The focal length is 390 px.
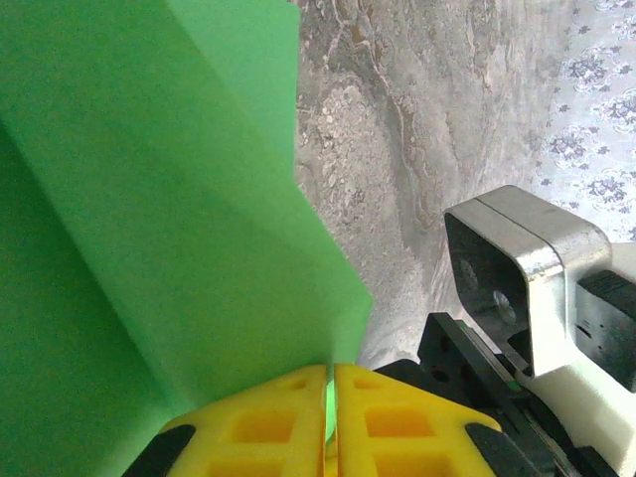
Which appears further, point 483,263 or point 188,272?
point 483,263

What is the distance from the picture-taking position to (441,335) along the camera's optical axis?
15.6 centimetres

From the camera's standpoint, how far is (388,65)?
13.8 cm

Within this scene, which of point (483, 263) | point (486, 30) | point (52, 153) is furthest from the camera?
point (486, 30)

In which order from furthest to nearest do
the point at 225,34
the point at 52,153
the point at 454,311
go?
the point at 454,311 → the point at 225,34 → the point at 52,153

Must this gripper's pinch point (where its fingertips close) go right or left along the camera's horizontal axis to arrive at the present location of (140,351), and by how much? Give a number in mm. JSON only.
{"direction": "left", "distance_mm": 37}

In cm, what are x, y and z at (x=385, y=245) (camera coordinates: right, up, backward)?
(2.7, -0.3, -17.3)

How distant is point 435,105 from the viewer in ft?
0.606

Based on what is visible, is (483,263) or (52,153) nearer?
(52,153)

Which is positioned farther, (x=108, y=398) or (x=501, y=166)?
(x=501, y=166)

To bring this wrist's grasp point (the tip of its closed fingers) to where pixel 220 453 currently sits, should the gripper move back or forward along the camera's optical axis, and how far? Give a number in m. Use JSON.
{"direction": "back", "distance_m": 0.036}

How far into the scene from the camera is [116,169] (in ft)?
0.193

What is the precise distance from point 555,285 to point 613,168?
0.609 m

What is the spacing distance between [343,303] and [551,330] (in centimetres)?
5.5

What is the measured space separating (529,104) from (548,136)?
255mm

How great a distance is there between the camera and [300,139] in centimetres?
10.7

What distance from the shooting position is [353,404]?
6.9cm

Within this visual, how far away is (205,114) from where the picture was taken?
0.206 feet

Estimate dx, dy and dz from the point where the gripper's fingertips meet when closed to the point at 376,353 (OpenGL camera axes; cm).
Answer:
(2.5, -2.2, -10.1)

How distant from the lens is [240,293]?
7.4 cm

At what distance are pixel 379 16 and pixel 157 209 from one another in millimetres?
102

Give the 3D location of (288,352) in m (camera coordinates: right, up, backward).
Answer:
(-0.007, -0.024, -0.084)

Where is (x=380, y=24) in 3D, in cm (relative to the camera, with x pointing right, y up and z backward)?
(1.9, 7.1, -12.7)

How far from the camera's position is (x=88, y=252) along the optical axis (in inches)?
2.49

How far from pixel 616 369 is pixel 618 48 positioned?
64.8 cm

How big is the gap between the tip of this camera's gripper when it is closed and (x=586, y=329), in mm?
64

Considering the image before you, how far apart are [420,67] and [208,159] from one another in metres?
0.127
